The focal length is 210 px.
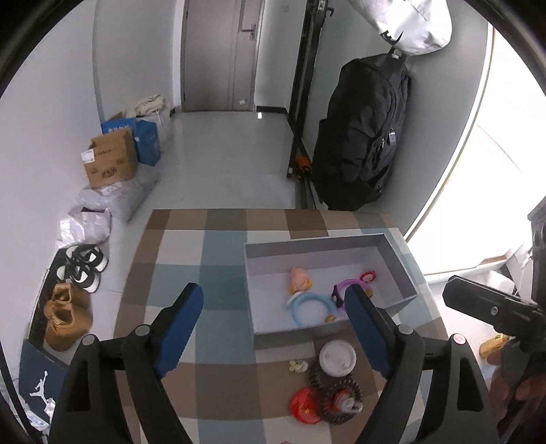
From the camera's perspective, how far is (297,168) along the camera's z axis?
3.783 ft

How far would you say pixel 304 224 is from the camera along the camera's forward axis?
335mm

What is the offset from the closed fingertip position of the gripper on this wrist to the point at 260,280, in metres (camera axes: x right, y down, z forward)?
(-0.015, 0.023, 0.121)

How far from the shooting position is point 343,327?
186 mm

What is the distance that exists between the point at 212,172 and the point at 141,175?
0.418 m

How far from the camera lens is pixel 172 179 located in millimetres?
1089

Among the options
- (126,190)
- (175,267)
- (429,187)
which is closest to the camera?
(175,267)

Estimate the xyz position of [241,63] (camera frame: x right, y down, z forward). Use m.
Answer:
(-0.334, -1.809, 1.683)

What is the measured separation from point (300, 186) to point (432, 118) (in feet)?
2.810

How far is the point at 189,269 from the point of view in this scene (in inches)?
9.93

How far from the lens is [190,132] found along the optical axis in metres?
1.576

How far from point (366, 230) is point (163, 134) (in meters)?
1.447

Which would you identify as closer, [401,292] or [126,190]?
[401,292]

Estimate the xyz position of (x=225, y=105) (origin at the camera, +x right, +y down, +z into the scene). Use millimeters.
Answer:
(-534, -1461, 2044)

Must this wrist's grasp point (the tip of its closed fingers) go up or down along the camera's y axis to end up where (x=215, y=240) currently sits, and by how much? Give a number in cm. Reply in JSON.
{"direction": "up", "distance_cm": 2.5}

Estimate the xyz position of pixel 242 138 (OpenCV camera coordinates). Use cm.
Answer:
(-24.1, -74.8, 154.4)

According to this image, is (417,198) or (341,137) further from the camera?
(341,137)

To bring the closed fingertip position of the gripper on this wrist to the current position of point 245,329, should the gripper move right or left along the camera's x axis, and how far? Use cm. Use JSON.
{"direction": "left", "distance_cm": 2.9}

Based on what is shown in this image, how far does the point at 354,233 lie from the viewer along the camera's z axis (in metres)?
0.332

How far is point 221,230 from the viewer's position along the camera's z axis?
12.06 inches

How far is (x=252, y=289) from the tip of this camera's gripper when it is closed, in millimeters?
118

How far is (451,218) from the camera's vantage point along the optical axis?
416 mm

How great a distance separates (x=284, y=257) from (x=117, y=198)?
3.010 feet

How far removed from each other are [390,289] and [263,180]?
3.345 ft

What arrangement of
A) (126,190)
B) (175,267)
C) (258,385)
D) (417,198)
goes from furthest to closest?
1. (126,190)
2. (417,198)
3. (175,267)
4. (258,385)

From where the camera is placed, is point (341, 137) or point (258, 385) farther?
point (341, 137)

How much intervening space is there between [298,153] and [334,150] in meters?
0.832
